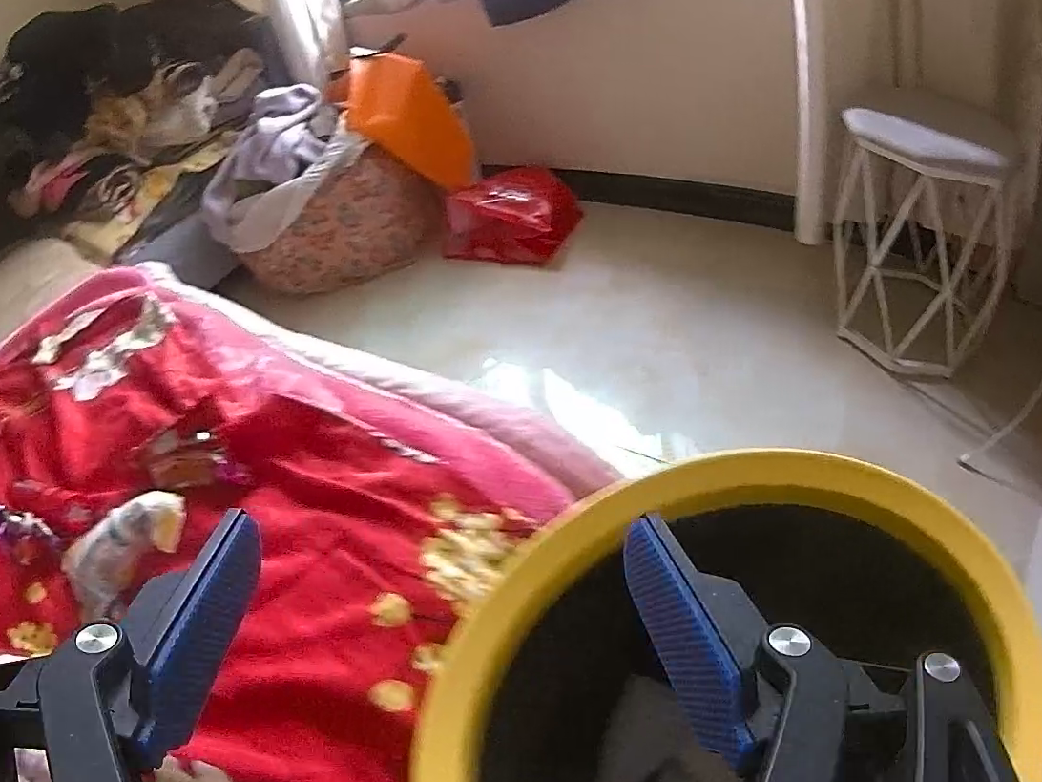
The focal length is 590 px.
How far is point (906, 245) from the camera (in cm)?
98.3
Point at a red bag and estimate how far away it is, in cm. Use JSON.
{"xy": [519, 216], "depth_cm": 142.3}
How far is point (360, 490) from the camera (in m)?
0.326
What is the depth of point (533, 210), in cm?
144.0
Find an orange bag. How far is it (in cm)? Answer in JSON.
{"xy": [397, 103], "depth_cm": 138.2}
